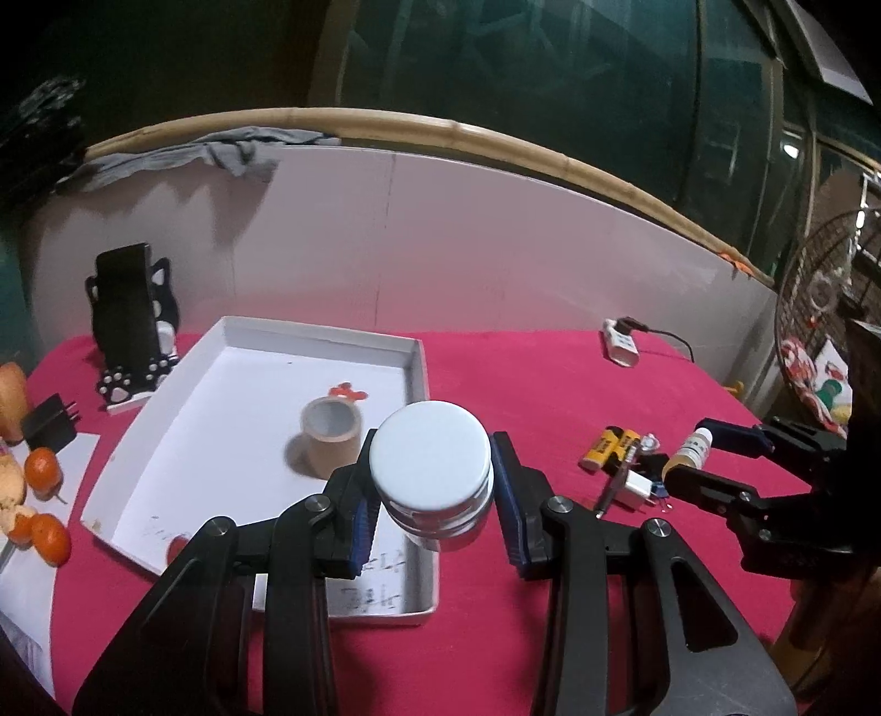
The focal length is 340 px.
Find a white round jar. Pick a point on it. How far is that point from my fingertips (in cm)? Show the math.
Where the fingertips would meet: at (434, 450), depth: about 13.1 cm
White round jar: at (431, 468), depth: about 7.9 cm
Ahead = object depth - fingertip depth = 7.9 - 13.1 = -5.2 cm
Right of the fingertips: about -0.1 cm
Down from the fingertips: about -0.9 cm
Distance = sqrt(ahead^2 + right^2 + down^2) = sqrt((-5.2)^2 + (-0.1)^2 + (-0.9)^2) = 5.3 cm
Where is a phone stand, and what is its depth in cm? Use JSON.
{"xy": [166, 301], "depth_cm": 30.2}
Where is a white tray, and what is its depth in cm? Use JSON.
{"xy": [420, 375], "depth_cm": 34.7}
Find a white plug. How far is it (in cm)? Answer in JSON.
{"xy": [635, 487], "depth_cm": 26.0}
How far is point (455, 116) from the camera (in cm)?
49.2
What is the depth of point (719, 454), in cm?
34.2
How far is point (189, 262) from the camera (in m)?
0.327
